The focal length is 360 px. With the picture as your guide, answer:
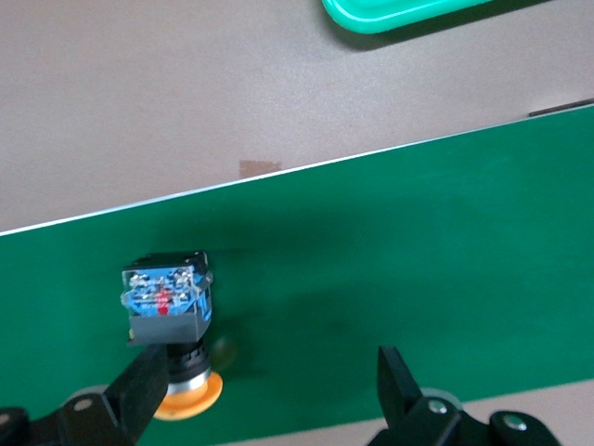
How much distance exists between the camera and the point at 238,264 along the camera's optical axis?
19.1 cm

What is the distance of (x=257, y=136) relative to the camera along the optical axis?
24.9 centimetres

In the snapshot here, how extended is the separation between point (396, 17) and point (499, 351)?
19.9cm

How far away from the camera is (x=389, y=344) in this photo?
0.643 ft

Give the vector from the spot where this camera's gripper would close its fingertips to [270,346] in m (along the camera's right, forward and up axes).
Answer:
(-0.005, 0.034, -0.007)

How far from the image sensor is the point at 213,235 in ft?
0.618

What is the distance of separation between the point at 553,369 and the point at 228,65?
26.9 centimetres

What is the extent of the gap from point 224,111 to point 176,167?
52mm

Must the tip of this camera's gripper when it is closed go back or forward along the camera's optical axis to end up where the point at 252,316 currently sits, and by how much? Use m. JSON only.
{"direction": "forward", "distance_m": 0.032}

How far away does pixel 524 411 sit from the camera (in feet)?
0.926

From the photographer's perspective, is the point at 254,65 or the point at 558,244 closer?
the point at 558,244

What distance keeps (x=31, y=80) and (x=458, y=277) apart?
304 mm

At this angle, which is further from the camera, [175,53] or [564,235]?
[175,53]

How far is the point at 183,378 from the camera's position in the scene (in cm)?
15.8

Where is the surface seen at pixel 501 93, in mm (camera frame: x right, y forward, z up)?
(136, 240, 88)

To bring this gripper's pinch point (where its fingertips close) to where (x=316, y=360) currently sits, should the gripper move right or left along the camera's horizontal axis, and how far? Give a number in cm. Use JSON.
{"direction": "right", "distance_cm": 2.0}

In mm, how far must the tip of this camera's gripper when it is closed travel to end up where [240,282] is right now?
45

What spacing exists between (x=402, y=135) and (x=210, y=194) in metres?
0.140

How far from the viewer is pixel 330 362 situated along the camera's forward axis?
19.9 cm

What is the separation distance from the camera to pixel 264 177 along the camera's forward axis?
0.601ft

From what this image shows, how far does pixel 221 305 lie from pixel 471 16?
23.9 centimetres

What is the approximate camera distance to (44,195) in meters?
0.260

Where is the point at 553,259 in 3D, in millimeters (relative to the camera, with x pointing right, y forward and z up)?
(133, 187, -18)

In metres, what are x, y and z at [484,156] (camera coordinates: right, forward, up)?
(0.092, 0.178, 0.034)
